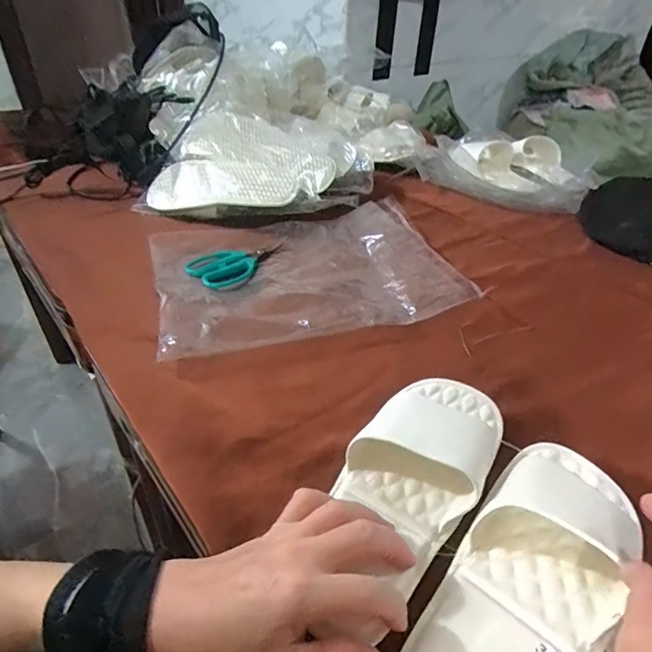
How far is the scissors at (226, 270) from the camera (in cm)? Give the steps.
Edges: (184, 266), (268, 257)
Actual size across the line of sight ≈ 11.6 cm
Size in pixels = sqrt((268 - 184)^2 + (266 - 257)^2) = 84 px
Focal length ≈ 460 px
Distance from the camera = focal length * actual size / size in pixels = 460 * 11.6 / 84 = 63.5 cm
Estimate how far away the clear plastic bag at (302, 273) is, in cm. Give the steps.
Edges: (157, 338), (478, 288)
Actual size across the line of sight ≈ 42.2 cm
Size in pixels = sqrt((478 - 157)^2 + (338 - 288)^2) = 325 px
Distance from the camera = focal length * actual size / size in pixels = 460 * 42.2 / 325 = 59.7 cm
